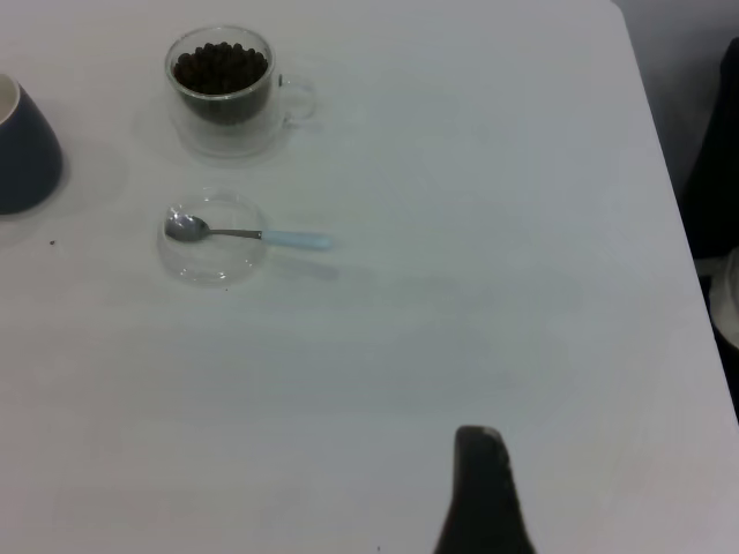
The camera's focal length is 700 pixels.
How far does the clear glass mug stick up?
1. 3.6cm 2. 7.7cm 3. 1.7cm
2.
